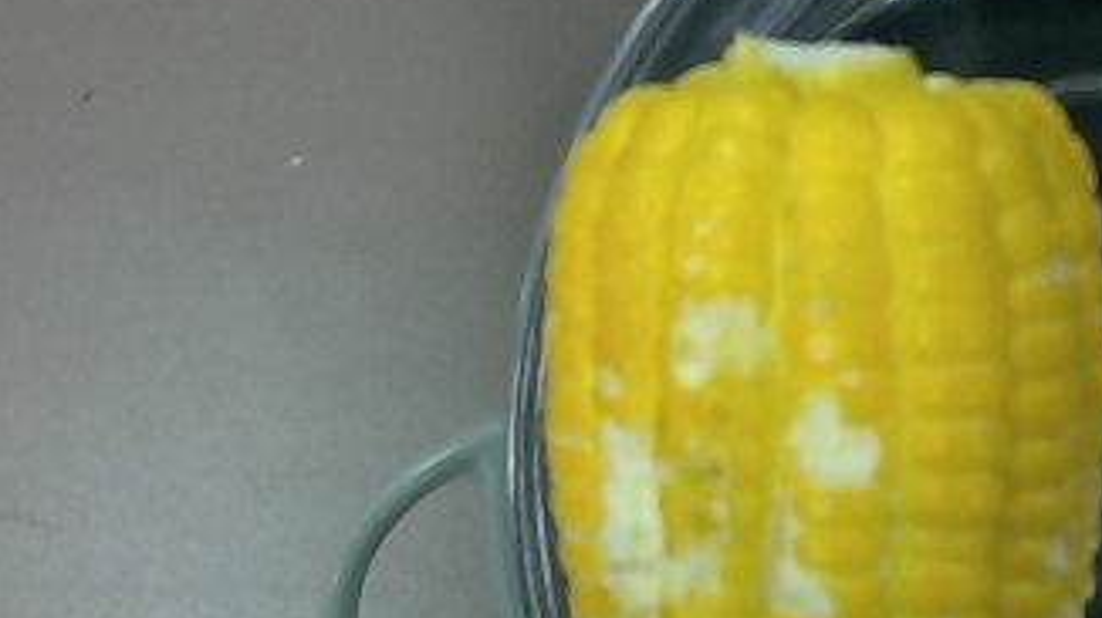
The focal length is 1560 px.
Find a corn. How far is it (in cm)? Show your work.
Location: (836, 376)
Edges: (562, 549), (1089, 573)
Size in the image = √((1089 − 562)² + (573 − 549)²) = 528 px
True size ≈ 4.2 cm
Depth = focal length × true size ÷ size in the image = 1560 × 4.2 ÷ 528 = 12.4 cm
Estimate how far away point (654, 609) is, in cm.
11.9
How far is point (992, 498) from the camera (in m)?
0.117
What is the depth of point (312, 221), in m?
0.377
